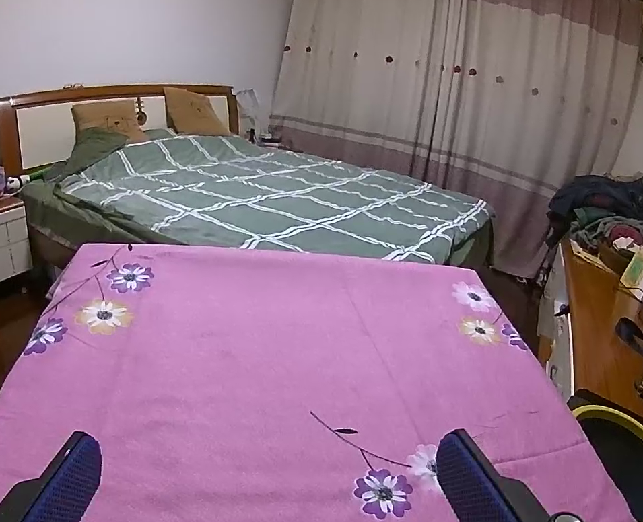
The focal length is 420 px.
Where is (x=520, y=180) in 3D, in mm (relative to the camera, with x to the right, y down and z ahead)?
(1513, -646, 2845)

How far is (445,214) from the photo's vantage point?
1857 mm

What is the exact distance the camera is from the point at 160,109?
2.538m

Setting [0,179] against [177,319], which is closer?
[177,319]

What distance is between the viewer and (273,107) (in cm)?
369.0

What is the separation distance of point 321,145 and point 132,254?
10.441ft

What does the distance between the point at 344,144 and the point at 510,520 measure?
11.697ft

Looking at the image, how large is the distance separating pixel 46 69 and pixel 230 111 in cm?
157.4

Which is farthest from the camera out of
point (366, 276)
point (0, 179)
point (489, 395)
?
point (0, 179)

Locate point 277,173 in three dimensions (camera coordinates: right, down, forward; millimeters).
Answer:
(-232, -481, 2216)

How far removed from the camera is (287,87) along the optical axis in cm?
357.2

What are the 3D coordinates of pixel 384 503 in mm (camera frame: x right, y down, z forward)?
(53, 178, 270)

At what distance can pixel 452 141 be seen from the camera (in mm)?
3053

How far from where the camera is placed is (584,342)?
976 mm

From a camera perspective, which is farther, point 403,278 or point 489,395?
point 403,278

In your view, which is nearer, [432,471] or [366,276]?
[432,471]

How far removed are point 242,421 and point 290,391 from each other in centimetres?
6.2

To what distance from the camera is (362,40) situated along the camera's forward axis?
10.342 ft

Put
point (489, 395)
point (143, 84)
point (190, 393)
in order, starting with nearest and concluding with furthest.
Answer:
point (190, 393), point (489, 395), point (143, 84)

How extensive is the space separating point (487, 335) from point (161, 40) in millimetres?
2843

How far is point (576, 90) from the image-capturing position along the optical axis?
96.40 inches

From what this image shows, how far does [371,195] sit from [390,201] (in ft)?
0.360

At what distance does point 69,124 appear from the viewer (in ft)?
6.532
